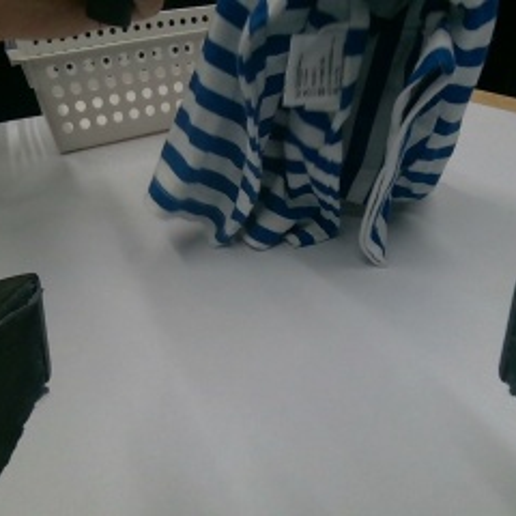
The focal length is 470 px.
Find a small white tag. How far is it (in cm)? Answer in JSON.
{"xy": [319, 48], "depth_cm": 18.5}
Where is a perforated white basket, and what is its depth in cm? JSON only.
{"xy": [108, 74], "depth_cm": 39.5}
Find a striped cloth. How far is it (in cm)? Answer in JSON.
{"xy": [276, 192], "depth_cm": 24.8}
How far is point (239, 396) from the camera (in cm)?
17.1
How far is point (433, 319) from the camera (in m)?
0.197
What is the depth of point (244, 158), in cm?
23.2
